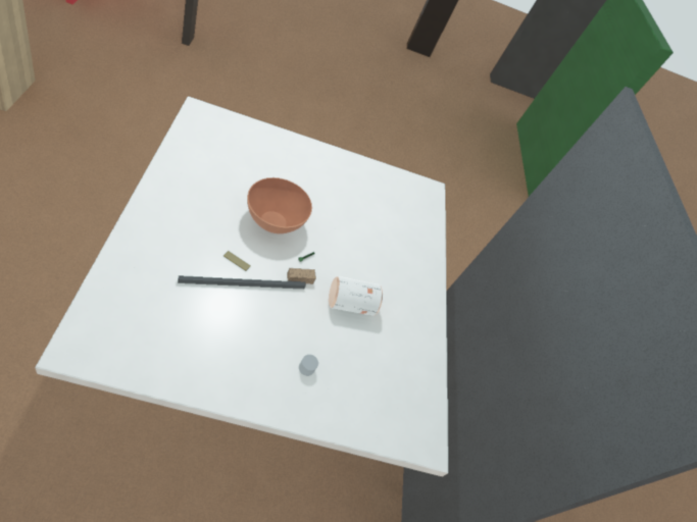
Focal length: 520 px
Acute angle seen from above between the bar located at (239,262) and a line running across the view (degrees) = 28
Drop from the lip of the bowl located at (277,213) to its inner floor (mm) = 76
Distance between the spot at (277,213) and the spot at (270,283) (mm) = 223
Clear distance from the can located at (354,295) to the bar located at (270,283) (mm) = 58
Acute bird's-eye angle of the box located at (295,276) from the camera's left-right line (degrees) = 9
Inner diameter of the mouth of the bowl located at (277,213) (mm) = 154
